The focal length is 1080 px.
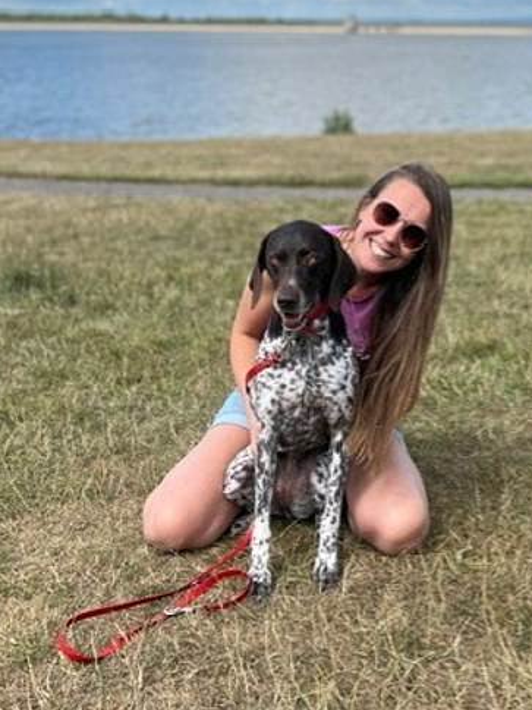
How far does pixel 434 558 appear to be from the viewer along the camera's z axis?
394 cm

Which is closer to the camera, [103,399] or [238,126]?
[103,399]

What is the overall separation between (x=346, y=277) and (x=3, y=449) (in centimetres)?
227

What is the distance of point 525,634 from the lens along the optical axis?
11.2ft

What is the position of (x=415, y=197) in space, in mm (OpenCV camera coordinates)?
(519, -547, 3719)

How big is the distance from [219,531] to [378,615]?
0.86 metres

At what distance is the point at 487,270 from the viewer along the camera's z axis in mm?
8652

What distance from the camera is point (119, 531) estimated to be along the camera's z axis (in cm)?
424

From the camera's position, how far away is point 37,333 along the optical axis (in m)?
6.98

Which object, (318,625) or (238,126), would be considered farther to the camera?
(238,126)

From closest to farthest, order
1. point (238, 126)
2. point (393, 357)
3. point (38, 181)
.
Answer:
1. point (393, 357)
2. point (38, 181)
3. point (238, 126)

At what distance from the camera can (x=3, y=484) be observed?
4.68 meters

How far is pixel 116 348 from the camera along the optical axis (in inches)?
258

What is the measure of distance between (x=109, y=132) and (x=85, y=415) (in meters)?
26.7

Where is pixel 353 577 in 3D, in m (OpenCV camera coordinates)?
(0.31, 0.78, 3.82)

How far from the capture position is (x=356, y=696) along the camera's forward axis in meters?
3.10

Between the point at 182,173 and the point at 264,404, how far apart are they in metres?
12.9

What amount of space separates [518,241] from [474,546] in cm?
628

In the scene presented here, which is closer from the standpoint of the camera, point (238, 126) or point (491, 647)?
point (491, 647)

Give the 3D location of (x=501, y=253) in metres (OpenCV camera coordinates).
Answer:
(2.06, -0.89, 9.32)

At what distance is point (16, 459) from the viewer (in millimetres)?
4946

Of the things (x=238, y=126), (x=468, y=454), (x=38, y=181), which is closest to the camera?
(x=468, y=454)

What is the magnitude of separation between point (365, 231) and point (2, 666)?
1.87 metres
